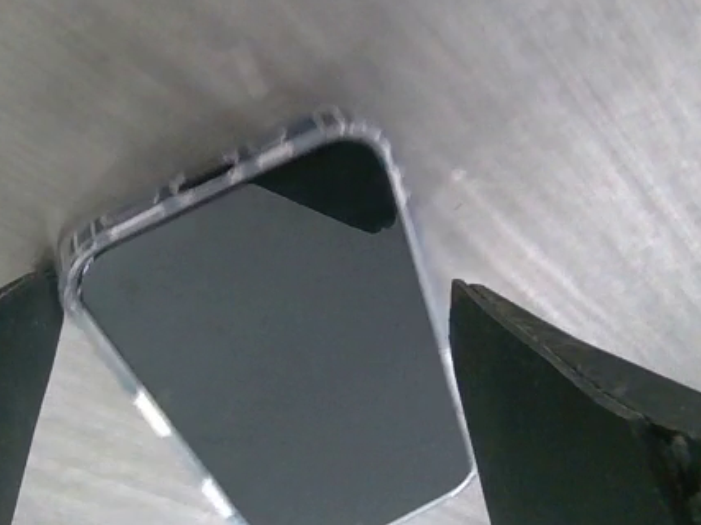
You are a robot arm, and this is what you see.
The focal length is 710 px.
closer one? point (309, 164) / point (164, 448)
point (309, 164)
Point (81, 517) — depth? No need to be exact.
about 198 mm
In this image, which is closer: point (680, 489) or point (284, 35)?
point (680, 489)
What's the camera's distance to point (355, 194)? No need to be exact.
about 156 mm
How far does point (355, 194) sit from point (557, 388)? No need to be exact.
about 69 mm
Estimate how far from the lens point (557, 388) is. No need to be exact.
about 101 mm
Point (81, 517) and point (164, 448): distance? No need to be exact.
about 33 mm
